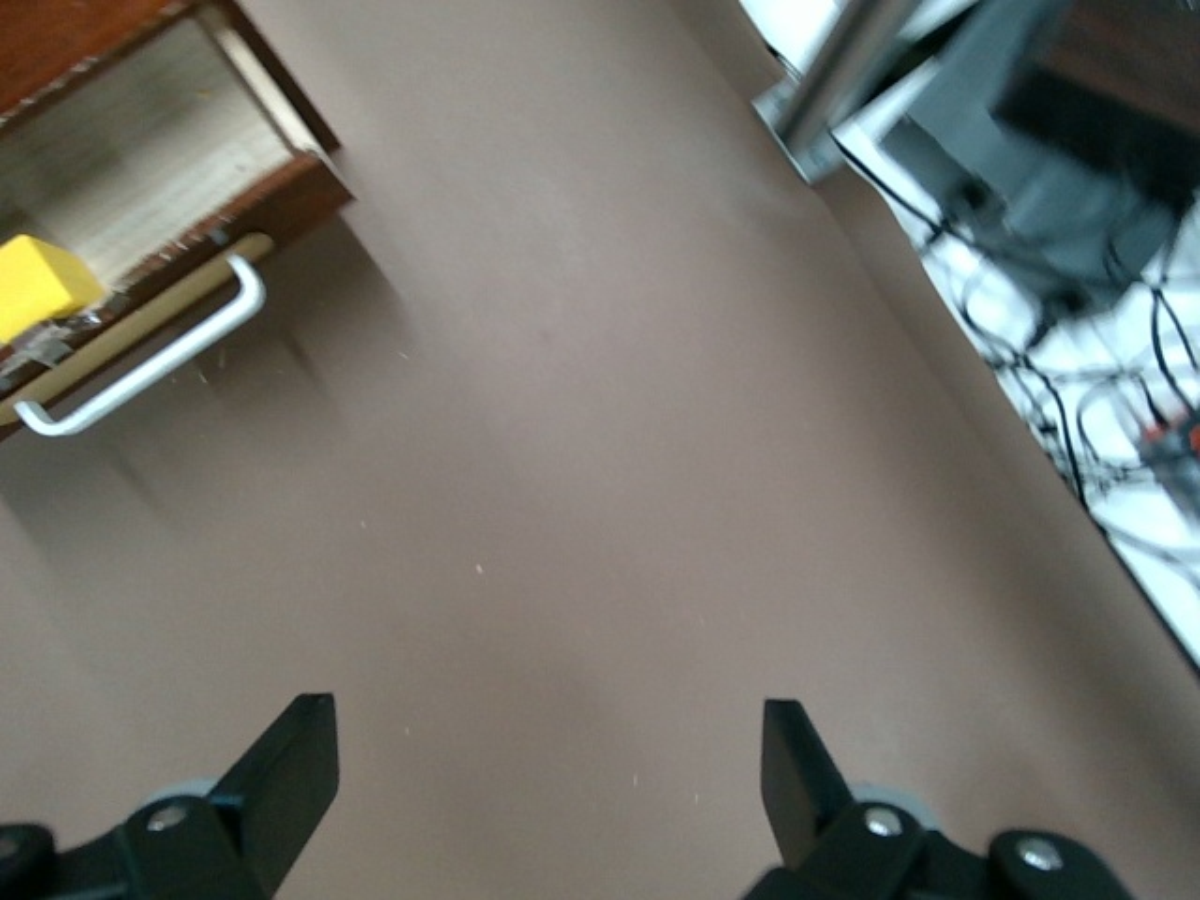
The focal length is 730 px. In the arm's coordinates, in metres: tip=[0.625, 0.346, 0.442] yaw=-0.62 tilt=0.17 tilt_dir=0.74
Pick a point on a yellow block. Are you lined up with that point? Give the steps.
Yellow block: at (47, 282)
Going straight down, the gripper lands at: (569, 550)
Gap right in the image ≈ -0.304 m
Gap up in the image ≈ 0.178 m
Image right, in the arm's axes = (cos(yaw), sin(yaw)) = (cos(-0.62), sin(-0.62)) = (0.814, -0.581)
Image up, in the arm's axes = (-sin(yaw), cos(yaw)) = (0.581, 0.814)
Move = gap right × image right + gap up × image up = -0.304 × (0.814, -0.581) + 0.178 × (0.581, 0.814) = (-0.144, 0.322) m
New position = tip + move = (0.625, 0.346) + (-0.144, 0.322) = (0.481, 0.668) m
Distance to move = √((-0.144)² + 0.322²) = 0.353 m
Lined up (within 0.02 m)? 0.353 ≥ 0.02, so no
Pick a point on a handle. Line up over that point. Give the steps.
Handle: at (239, 310)
Going straight down, the gripper lands at: (569, 550)
Gap right in the image ≈ -0.204 m
Gap up in the image ≈ 0.167 m
Image right, in the arm's axes = (cos(yaw), sin(yaw)) = (cos(-0.62), sin(-0.62)) = (0.814, -0.581)
Image up, in the arm's axes = (-sin(yaw), cos(yaw)) = (0.581, 0.814)
Move = gap right × image right + gap up × image up = -0.204 × (0.814, -0.581) + 0.167 × (0.581, 0.814) = (-0.069, 0.254) m
New position = tip + move = (0.625, 0.346) + (-0.069, 0.254) = (0.556, 0.600) m
Distance to move = √((-0.069)² + 0.254²) = 0.263 m
Lined up to begin with (within 0.02 m)? 0.263 ≥ 0.02, so no
